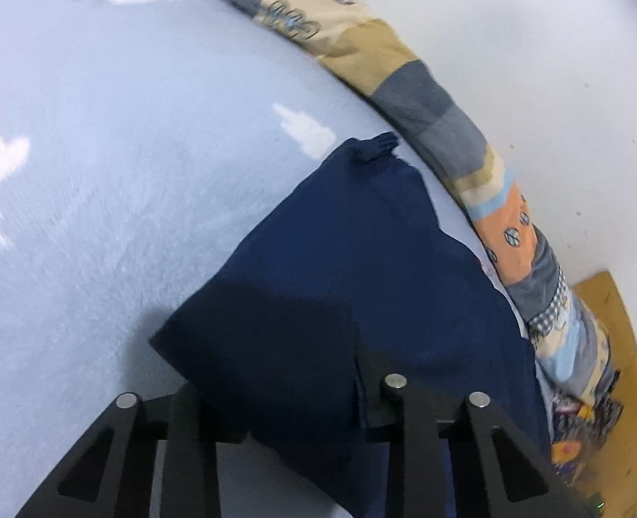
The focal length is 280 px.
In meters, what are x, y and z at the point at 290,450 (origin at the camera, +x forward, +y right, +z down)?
(0.113, -0.012, 0.092)

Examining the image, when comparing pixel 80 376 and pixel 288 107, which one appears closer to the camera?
pixel 80 376

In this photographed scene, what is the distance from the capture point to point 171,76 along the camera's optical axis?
0.181 meters

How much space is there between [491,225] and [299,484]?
0.526 meters

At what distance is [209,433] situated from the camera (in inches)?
2.52

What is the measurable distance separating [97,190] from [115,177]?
0.014 meters

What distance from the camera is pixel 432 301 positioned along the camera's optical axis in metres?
0.238

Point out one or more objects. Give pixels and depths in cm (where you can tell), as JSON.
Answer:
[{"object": "rolled patchwork quilt", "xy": [430, 105], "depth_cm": 40.1}, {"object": "folded navy blue garment", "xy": [361, 275], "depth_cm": 19.9}, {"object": "pale blue bed sheet", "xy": [87, 160], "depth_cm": 11.1}, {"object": "wooden floor strip", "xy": [623, 367]}]

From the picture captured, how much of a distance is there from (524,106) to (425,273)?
893 millimetres

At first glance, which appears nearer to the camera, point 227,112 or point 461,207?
point 227,112

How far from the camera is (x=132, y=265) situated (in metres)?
0.112

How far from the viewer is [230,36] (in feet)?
0.915

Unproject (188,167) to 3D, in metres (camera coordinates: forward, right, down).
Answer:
(0.156, -0.080, -0.057)

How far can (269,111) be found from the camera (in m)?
0.242

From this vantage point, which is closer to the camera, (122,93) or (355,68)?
(122,93)

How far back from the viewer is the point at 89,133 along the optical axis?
0.382 ft

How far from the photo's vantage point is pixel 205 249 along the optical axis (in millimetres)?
142

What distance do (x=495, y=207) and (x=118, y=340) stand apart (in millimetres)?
567
